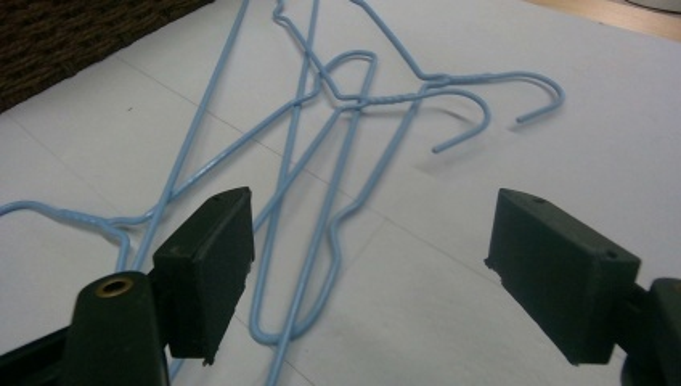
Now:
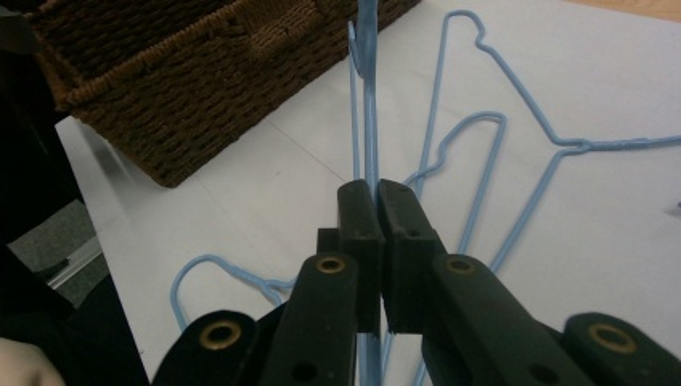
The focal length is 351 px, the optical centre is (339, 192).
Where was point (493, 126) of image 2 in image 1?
[365, 64]
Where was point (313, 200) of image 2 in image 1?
[174, 134]
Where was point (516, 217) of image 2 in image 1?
[389, 139]
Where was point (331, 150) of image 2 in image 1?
[197, 85]
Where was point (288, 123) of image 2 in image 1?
[144, 59]
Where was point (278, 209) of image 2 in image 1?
[129, 146]
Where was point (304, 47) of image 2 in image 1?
out of view
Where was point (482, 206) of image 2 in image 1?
[358, 131]
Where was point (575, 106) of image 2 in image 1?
[436, 50]
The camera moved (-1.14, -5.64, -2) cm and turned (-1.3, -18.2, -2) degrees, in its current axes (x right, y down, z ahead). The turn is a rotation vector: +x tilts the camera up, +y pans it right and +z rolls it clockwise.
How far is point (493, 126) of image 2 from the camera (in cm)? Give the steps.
Match in image 1: (365, 64)
Lens distortion: small
Corrected for the turn = (365, 64) rotated by (1.3, 18.2, 2) degrees = (490, 47)
Shift in y = 47 - 126 = -79 px
Pixels from centre = 47 - 192 = -145 px
Depth = (focal length * move down - pixels from centre * move ahead) / shift = (351 * (-5.64) - (-145) * (-2)) / (-79) = (-1979.64 - 290) / (-79) = -2269.64 / (-79) = 28.7 cm
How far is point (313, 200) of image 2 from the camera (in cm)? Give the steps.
Match in image 1: (174, 134)
Lens distortion: small
Corrected for the turn = (174, 134) rotated by (1.3, 18.2, 2) degrees = (298, 128)
Shift in y = 128 - 200 = -72 px
Pixels from centre = 128 - 192 = -64 px
Depth = (focal length * move down - pixels from centre * move ahead) / shift = (351 * (-5.64) - (-64) * (-2)) / (-72) = (-1979.64 - 128) / (-72) = -2107.64 / (-72) = 29.3 cm
